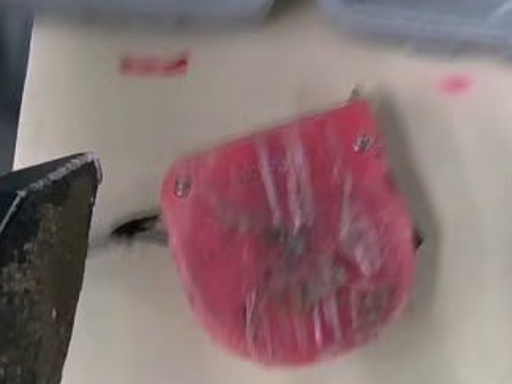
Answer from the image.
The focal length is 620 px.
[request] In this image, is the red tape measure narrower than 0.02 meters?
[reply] no
